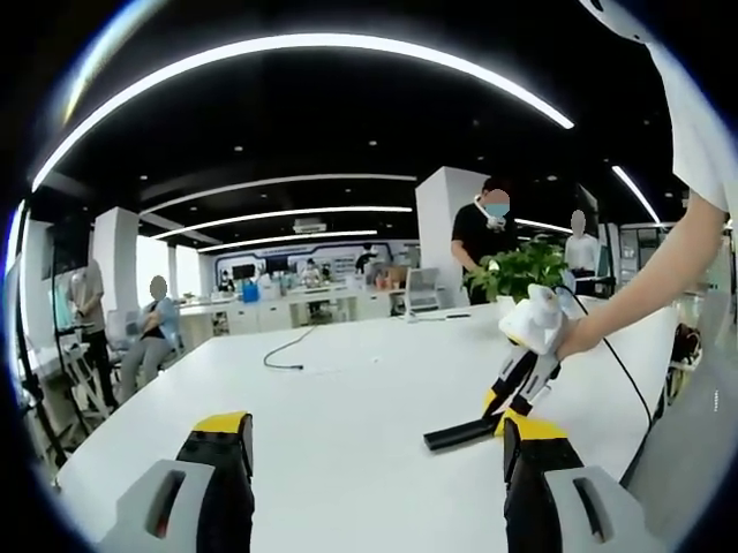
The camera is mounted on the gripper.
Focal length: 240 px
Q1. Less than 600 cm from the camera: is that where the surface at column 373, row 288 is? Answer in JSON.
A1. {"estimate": true}

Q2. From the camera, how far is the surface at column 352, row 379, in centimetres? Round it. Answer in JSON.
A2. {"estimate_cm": 53}

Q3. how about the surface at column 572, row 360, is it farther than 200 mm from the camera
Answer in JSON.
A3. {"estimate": true}

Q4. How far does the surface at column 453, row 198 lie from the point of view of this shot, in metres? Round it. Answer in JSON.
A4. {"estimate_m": 2.98}

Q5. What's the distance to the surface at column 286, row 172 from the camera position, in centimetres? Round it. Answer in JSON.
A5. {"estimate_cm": 289}

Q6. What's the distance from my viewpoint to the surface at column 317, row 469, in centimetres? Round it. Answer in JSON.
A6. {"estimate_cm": 25}

